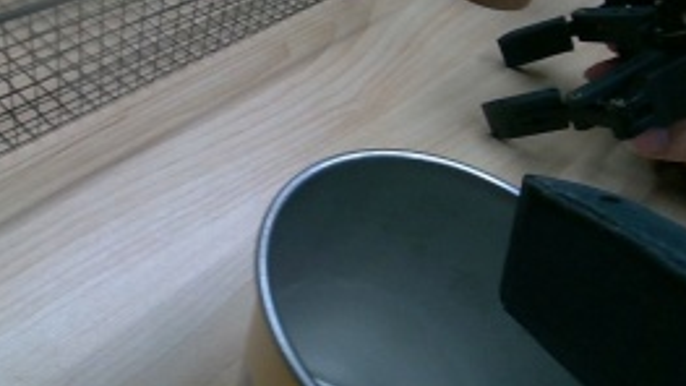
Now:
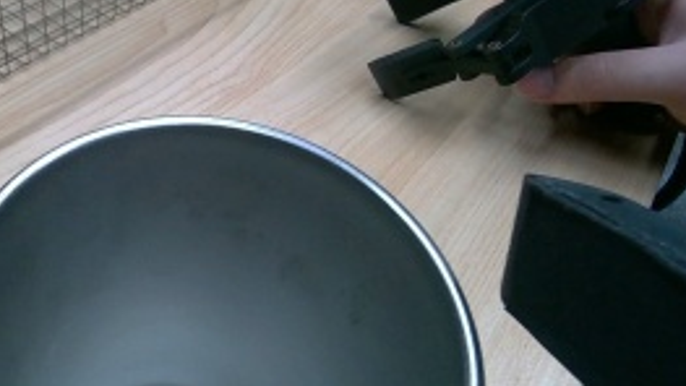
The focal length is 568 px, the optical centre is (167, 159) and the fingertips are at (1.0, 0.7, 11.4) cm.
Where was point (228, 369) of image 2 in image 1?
[373, 363]
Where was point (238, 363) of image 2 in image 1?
[388, 360]
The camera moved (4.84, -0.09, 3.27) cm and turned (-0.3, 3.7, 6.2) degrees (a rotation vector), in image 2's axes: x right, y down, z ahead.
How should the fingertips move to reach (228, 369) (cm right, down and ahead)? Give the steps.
Match in image 1: (373, 363)
Lens distortion: small
With the camera's turn undone = (373, 363) rotated by (0.3, -3.7, -6.2) degrees = (352, 334)
Shift in x = 352 − 228 = 124 px
Pixels from centre = 352 − 167 = 185 px
Depth = (focal length × move right − pixels from centre × move ahead) ÷ shift = (568 × 4.84 − 185 × 3.27) ÷ 124 = (2749.12 − 604.95) ÷ 124 = 2144.17 ÷ 124 = 17.3 cm
Right of the camera = (x − centre x) × depth ÷ focal length = (228 − 167) × 17.3 ÷ 568 = 1.9 cm
Down from the camera = (y − centre y) × depth ÷ focal length = (369 − 159) × 17.3 ÷ 568 = 6.4 cm
From the fingertips = (right, down, depth) − fingertips = (1.9, 6.4, 17.3) − (1.0, 0.7, 11.4) = (0.9, 5.7, 5.9) cm
Between the fingers? no
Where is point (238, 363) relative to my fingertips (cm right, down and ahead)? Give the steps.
Match in image 1: (388, 360)
Lens distortion: small
With the camera's turn undone = (388, 360) rotated by (0.3, -3.7, -6.2) degrees = (366, 330)
Shift in x = 366 − 238 = 128 px
Pixels from centre = 366 − 167 = 199 px
Depth = (focal length × move right − pixels from centre × move ahead) ÷ shift = (568 × 4.84 − 199 × 3.27) ÷ 128 = (2749.12 − 650.73) ÷ 128 = 2098.39 ÷ 128 = 16.4 cm
Right of the camera = (x − centre x) × depth ÷ focal length = (238 − 167) × 16.4 ÷ 568 = 2.0 cm
Down from the camera = (y − centre y) × depth ÷ focal length = (363 − 159) × 16.4 ÷ 568 = 5.9 cm
From the fingertips = (right, down, depth) − fingertips = (2.0, 5.9, 16.4) − (1.0, 0.7, 11.4) = (1.0, 5.2, 5.0) cm
Between the fingers? no
